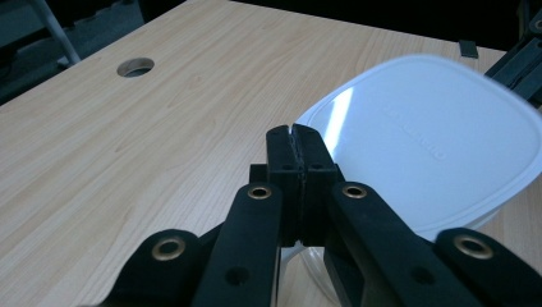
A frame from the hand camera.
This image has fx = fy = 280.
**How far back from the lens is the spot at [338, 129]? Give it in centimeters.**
13.2 centimeters or so.

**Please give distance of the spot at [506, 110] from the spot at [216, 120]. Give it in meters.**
0.248 meters or so.

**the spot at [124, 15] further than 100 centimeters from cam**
yep

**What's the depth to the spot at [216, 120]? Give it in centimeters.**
It's about 30.4 centimeters away.

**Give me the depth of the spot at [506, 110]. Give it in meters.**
0.109 meters, roughly.

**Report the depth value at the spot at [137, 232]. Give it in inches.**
Maybe 8.7 inches.

